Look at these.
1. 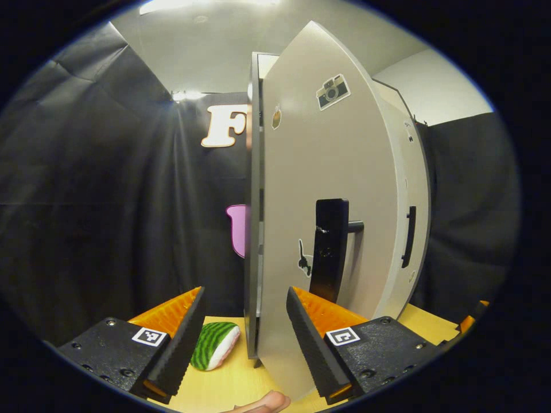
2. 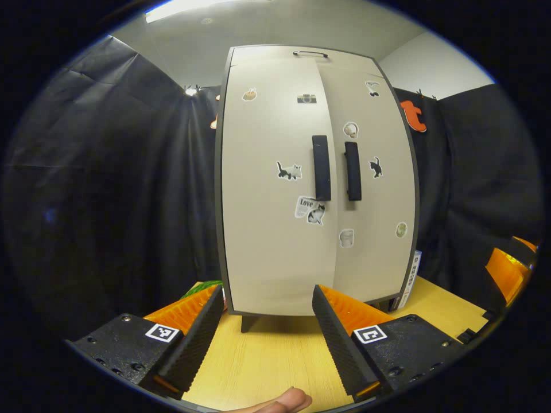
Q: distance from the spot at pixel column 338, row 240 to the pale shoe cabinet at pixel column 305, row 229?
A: 10.7 centimeters
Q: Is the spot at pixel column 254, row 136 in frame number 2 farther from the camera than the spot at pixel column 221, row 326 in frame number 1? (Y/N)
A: N
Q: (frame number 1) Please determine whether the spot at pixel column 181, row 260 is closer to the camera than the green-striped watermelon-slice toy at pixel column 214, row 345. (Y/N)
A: N
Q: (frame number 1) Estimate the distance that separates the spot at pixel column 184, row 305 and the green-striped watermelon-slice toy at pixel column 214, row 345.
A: 46.0 centimeters
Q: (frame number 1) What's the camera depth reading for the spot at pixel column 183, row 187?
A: 71.2 centimeters
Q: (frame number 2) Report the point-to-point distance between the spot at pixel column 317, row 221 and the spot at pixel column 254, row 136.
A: 23.7 centimeters
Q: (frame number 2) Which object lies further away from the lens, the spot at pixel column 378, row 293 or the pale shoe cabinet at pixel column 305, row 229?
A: the spot at pixel column 378, row 293
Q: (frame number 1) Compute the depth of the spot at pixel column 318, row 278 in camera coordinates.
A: 15.1 centimeters
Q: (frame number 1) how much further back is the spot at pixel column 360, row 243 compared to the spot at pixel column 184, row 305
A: 5.3 centimeters
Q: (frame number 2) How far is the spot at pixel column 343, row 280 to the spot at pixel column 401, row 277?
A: 21.4 centimeters
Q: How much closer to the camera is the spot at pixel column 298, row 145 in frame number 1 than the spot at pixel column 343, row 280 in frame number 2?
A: 15.6 centimeters
